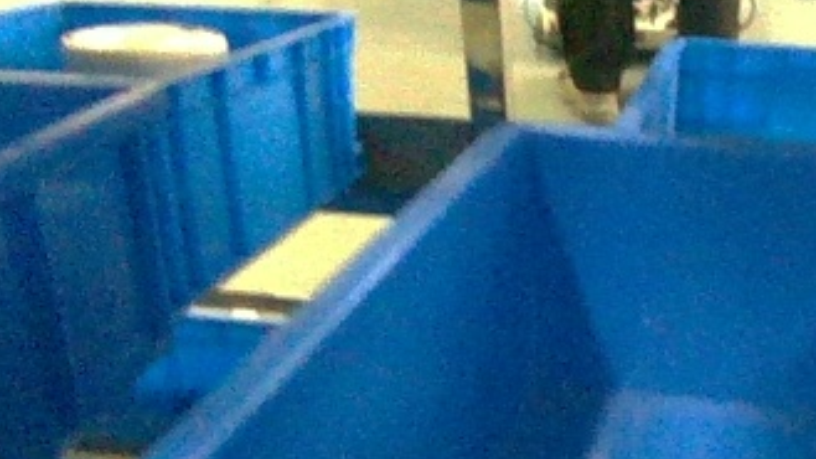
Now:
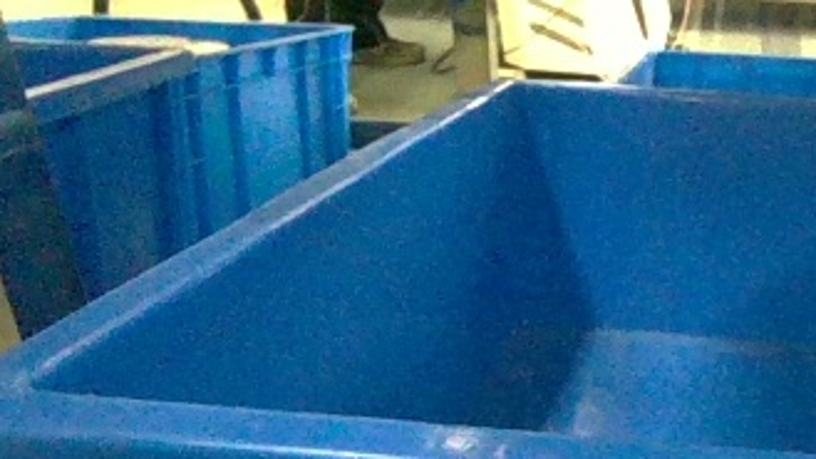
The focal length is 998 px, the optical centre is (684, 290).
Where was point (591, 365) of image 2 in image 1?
[610, 444]
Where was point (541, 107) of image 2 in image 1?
[558, 162]
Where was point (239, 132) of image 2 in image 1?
[230, 152]
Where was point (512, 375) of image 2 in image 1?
[521, 457]
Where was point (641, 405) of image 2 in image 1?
out of view
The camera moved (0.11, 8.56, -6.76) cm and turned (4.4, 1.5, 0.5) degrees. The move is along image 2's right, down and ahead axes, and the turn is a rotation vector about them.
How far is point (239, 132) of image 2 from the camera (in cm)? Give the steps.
Same point in image 1: (230, 152)
Lens distortion: small
Corrected for the turn = (230, 152) rotated by (-4.4, -1.5, -0.5) degrees = (201, 232)
Shift in y = 232 - 132 = 100 px
Pixels from centre = 232 - 290 = -58 px
Depth = (focal length · move down - pixels from centre · move ahead) / shift = (998 · 8.56 - (-58) · (-6.76)) / 100 = (8542.88 - 392.08) / 100 = 8150.8 / 100 = 81.5 cm
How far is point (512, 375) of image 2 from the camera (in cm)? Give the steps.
Same point in image 1: (521, 457)
Lens distortion: small
Corrected for the turn = (521, 457) rotated by (-4.4, -1.5, -0.5) degrees = (493, 540)
Shift in y = 540 - 375 = 165 px
Pixels from centre = 540 - 290 = 250 px
Depth = (focal length · move down - pixels from centre · move ahead) / shift = (998 · 8.56 - 250 · (-6.76)) / 165 = (8542.88 - (-1690)) / 165 = 10232.88 / 165 = 62.0 cm
